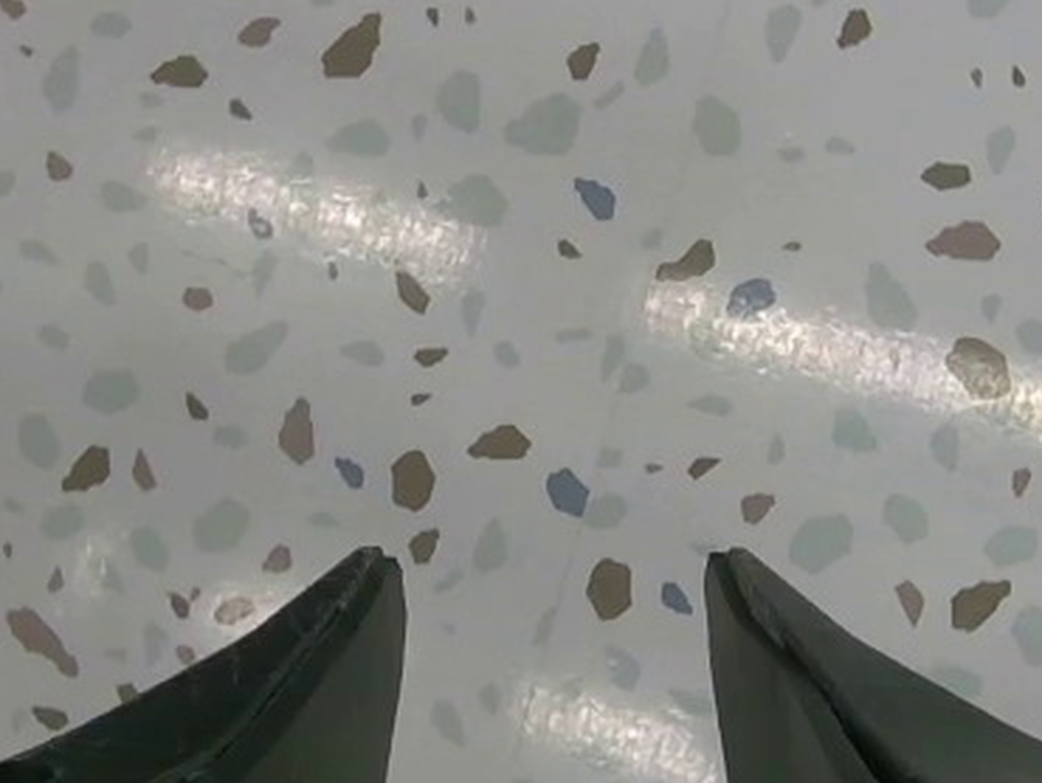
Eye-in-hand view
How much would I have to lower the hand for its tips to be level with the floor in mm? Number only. 197
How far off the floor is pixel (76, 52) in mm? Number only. 0
